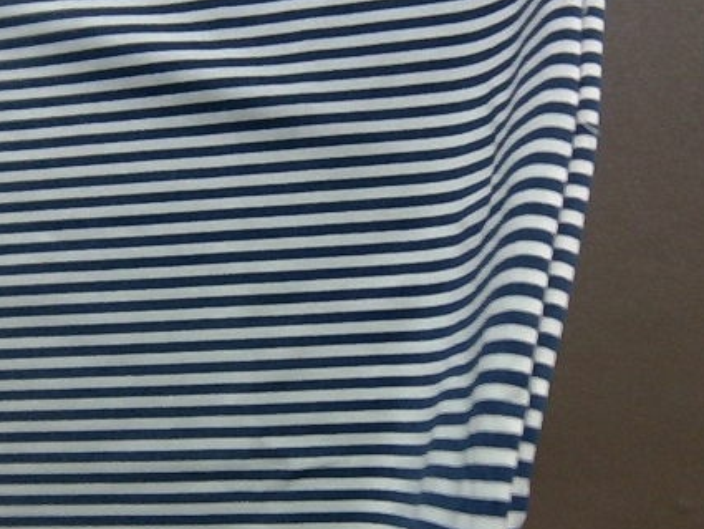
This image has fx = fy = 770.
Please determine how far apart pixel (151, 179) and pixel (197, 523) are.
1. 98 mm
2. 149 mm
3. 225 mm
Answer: 1
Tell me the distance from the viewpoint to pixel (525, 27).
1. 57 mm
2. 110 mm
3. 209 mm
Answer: 3
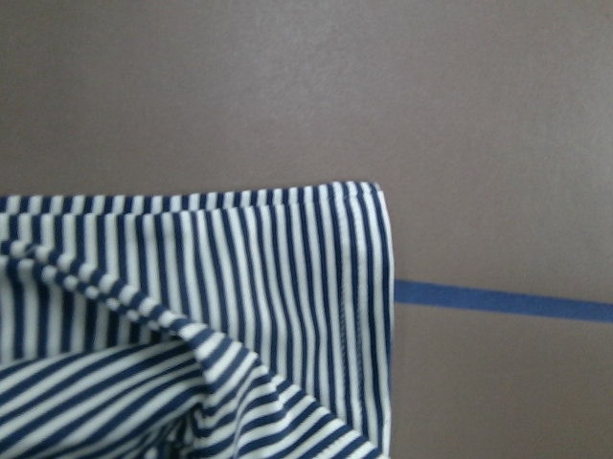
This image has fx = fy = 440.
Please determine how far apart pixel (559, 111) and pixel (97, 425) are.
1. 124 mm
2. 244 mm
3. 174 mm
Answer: 2
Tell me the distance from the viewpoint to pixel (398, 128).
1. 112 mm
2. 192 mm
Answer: 2
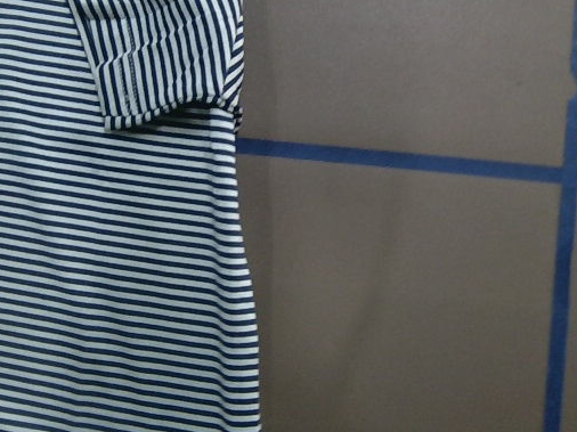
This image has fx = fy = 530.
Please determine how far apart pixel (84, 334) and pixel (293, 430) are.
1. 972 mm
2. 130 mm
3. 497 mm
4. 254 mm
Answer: 2
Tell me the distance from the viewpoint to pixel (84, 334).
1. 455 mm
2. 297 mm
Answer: 2
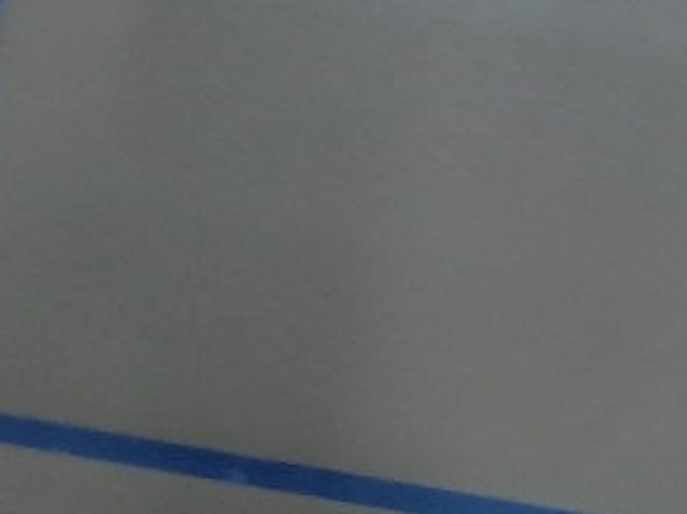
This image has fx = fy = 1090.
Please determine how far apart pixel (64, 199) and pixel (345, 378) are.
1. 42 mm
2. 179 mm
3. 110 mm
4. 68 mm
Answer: 3
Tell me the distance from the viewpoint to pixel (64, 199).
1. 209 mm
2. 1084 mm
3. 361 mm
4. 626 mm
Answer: 3
